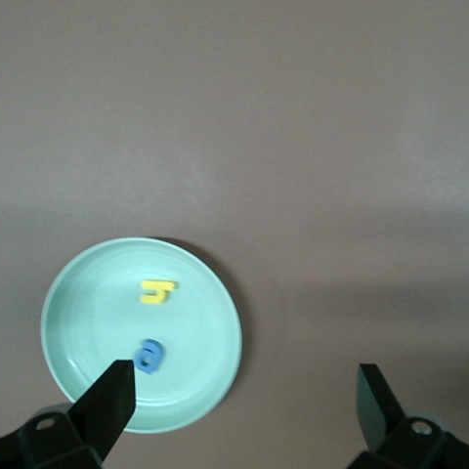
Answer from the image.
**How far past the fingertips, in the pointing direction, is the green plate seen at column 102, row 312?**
The forward distance from the fingertips along the gripper's pointing direction to the green plate is 22.7cm.

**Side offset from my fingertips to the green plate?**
The lateral shift required before the jaws line up with the green plate is 16.6cm to the left.

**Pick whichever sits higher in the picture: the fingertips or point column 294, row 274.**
In the picture, point column 294, row 274 appears higher than the fingertips.

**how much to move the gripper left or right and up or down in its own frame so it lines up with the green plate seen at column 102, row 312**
The sideways and vertical offset from the gripper's axis to the green plate seen at column 102, row 312 is 16.6cm to the left and 3.5cm down.

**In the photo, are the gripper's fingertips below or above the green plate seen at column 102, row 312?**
The gripper's fingertips appear below the green plate seen at column 102, row 312 in the photo.

